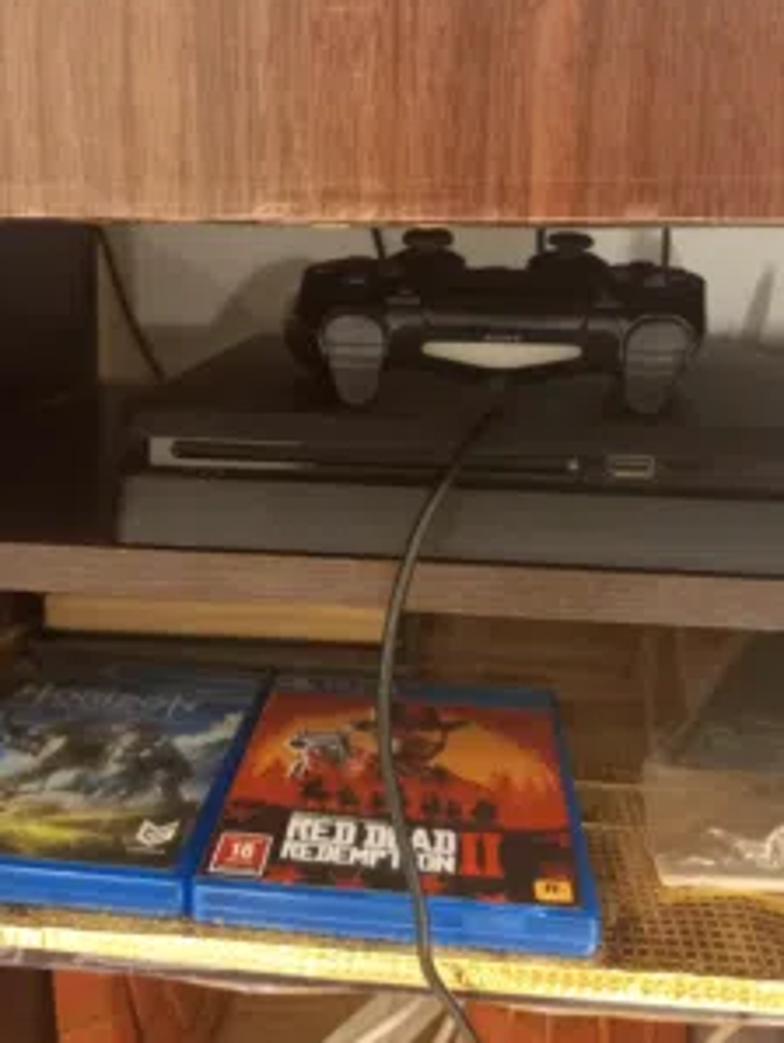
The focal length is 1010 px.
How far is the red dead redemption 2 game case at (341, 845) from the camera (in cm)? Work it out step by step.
Opposite edges: (193, 877), (599, 910)
Physical size ≈ 16.9 cm
Size in pixels = √((599 - 193)² + (910 - 877)²) = 407 px
Distance from the camera = focal length × physical size / size in pixels = 1010 × 16.9 / 407 = 41.9 cm
